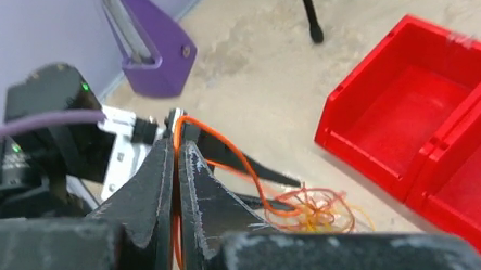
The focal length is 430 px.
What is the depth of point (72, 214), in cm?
44.4
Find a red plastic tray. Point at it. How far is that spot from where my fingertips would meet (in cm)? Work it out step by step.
Where the fingertips would meet: pixel (177, 150), depth ≈ 14.9 cm
Red plastic tray: pixel (422, 78), depth ≈ 52.6 cm
Ahead = object depth − fingertip depth = 52.6 − 14.9 = 37.7 cm
Right of the fingertips ≈ 30.1 cm
Down from the fingertips ≈ -4.3 cm
Distance = √(ahead² + right² + down²) = √(37.7² + 30.1² + (-4.3)²) = 48.4 cm
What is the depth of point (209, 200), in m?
0.090
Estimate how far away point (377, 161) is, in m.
0.496
